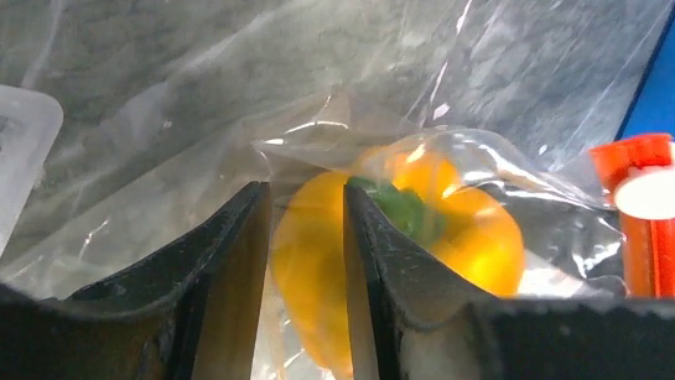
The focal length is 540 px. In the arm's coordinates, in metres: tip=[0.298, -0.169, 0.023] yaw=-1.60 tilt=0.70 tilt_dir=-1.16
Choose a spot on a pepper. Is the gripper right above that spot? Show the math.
Pepper: at (448, 217)
Going straight down, the gripper lands at: (264, 154)
Gap right in the picture ≈ 0.036 m
Gap up in the picture ≈ -0.014 m
Picture right, in the arm's axes = (cos(yaw), sin(yaw)) = (cos(-1.60), sin(-1.60)) = (-0.029, -1.000)
Picture up, in the arm's axes = (-sin(yaw), cos(yaw)) = (1.000, -0.029)
Move = gap right × picture right + gap up × picture up = 0.036 × (-0.029, -1.000) + (-0.014) × (1.000, -0.029) = (-0.015, -0.036) m
Goal = tip + move = (0.298, -0.169) + (-0.015, -0.036) = (0.283, -0.205) m
Distance to move = √((-0.015)² + (-0.036)²) = 0.039 m
Lined up (within 0.02 m)? 0.039 ≥ 0.02, so no
